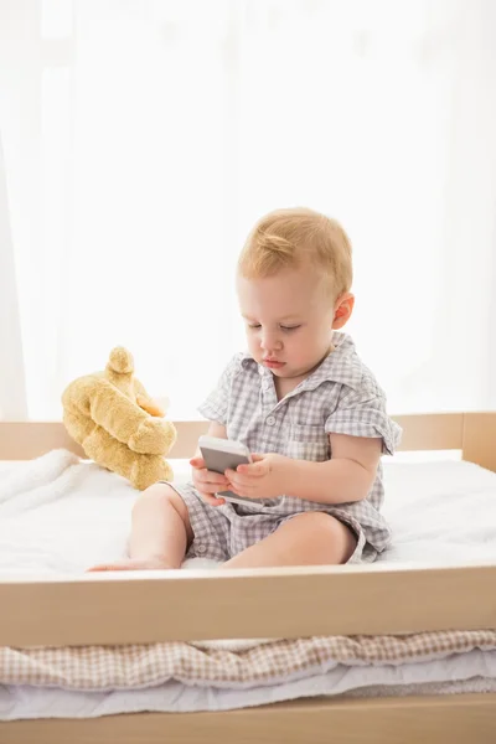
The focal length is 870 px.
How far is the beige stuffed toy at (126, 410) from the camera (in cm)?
164.8
